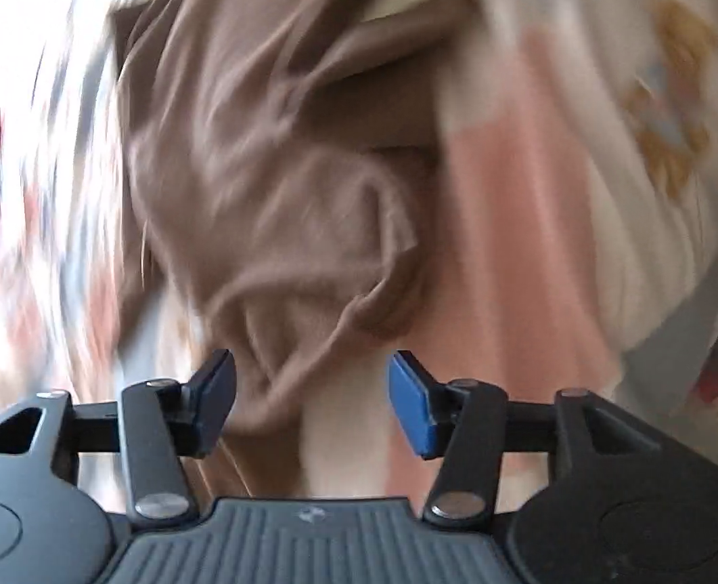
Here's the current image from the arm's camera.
[request] which one is more distant the spot at (329,432) or the spot at (235,118)
[reply] the spot at (235,118)
[request] For this image, determine the depth of the spot at (199,270).
[reply] 32.4 cm
[request] How far is the spot at (386,421) from where the picture was taken?
[reply] 22.0 cm
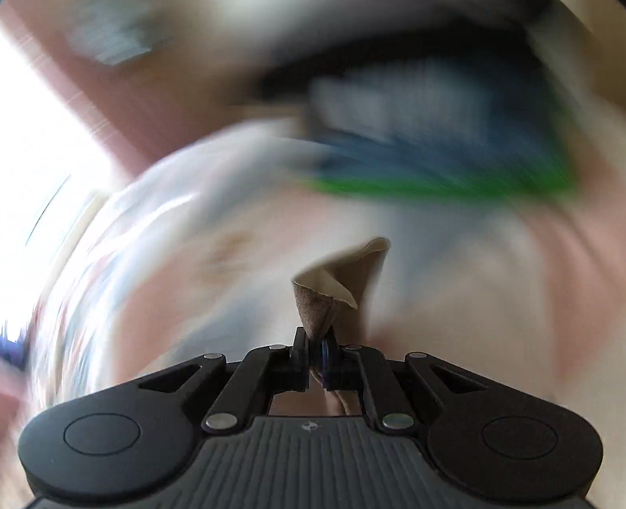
[request] which one is more distant the spot at (95,316) or the spot at (141,158)
[reply] the spot at (141,158)
[request] For this image, determine the depth of the spot at (104,106).
[reply] 118.3 cm
[request] How far is the spot at (119,57) from where the picture was taken?
[reply] 111.2 cm
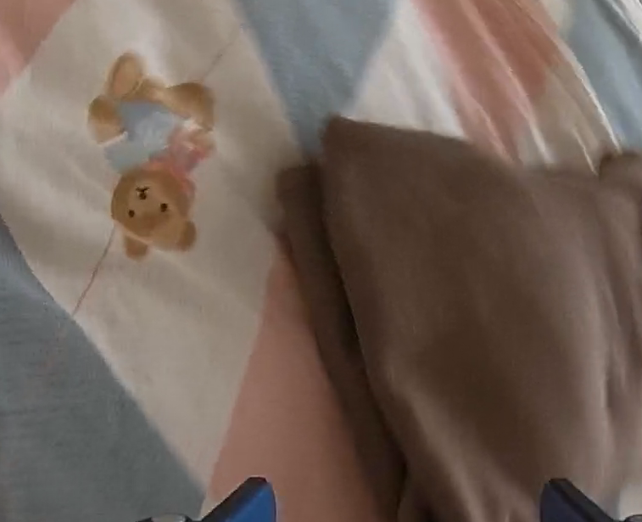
[request] which one is more distant the spot at (611,107) or the spot at (36,30)
[reply] the spot at (611,107)
[request] For this image, determine the depth of the spot at (434,169).
[reply] 25.1 cm
[request] How far is the spot at (387,38) from where the picture was taken?
[reply] 30.3 cm
